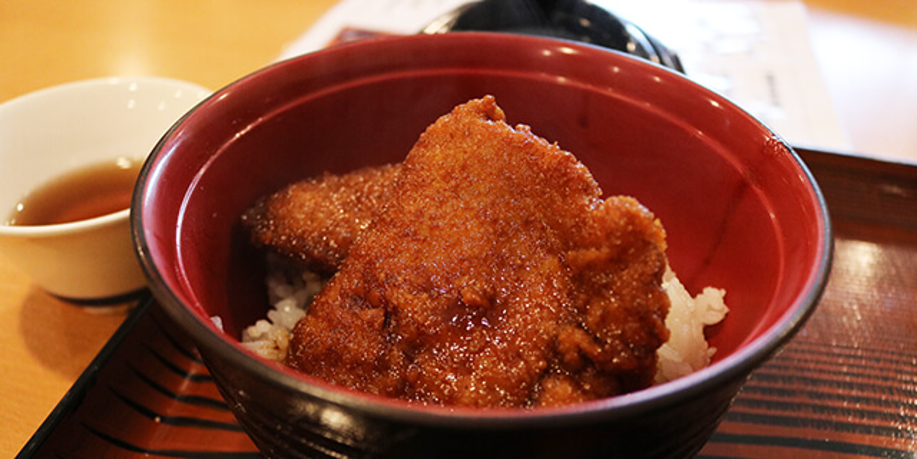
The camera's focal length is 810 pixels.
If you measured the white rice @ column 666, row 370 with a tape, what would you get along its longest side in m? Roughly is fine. 0.13
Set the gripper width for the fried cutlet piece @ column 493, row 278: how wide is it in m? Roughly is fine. 0.08
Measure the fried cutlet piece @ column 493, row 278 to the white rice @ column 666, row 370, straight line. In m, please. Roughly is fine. 0.05
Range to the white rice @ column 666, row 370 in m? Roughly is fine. 0.20
